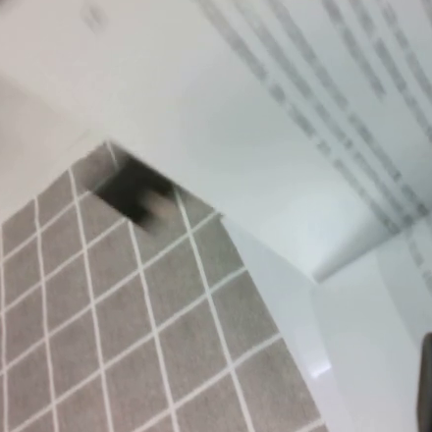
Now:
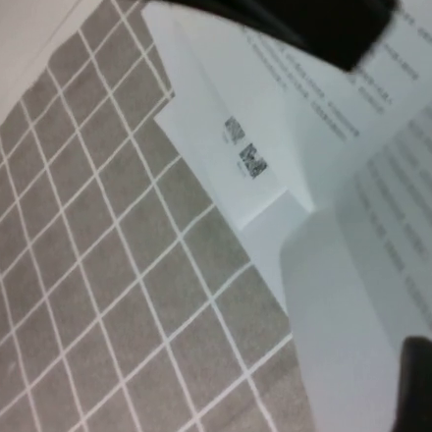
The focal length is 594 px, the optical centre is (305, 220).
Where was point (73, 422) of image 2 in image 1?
out of view
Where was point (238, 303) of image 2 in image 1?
out of view
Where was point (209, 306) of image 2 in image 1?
out of view
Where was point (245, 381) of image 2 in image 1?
out of view
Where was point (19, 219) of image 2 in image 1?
[48, 306]
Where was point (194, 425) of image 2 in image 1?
out of view
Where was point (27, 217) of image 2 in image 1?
[59, 306]
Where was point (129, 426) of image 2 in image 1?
out of view
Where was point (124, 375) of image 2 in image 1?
out of view
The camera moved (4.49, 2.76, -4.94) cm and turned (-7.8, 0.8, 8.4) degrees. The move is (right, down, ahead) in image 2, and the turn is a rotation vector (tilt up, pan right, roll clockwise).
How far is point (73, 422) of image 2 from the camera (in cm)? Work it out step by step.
Same point in image 1: out of view, so can't triangulate
Depth: about 36.5 cm
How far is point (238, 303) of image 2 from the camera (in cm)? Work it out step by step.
Same point in image 1: out of view, so can't triangulate
Depth: about 31.5 cm
